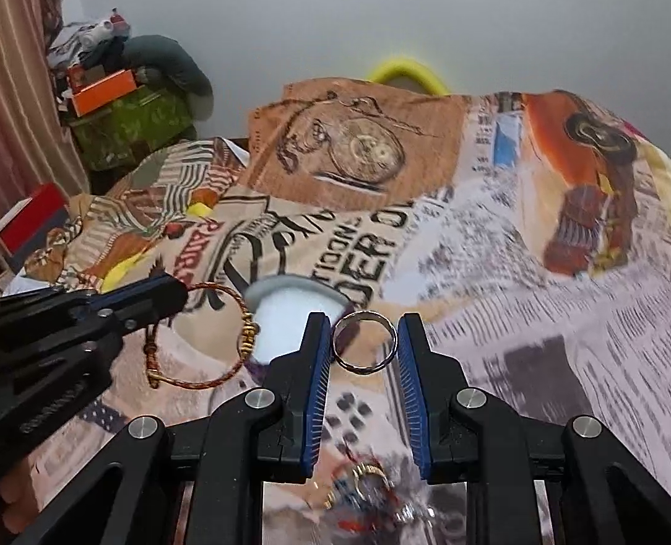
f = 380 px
Prompt: Is the point at (118, 346) more remote from the camera than the point at (358, 337)? True or false?
Response: false

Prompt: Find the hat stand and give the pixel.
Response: I'd need a view that shows the hat stand, and this one doesn't.

Prompt: Where in the image do you see a newspaper-print sheet, and how far from the camera (in centimeters)?
Response: (556, 329), 26.5 cm

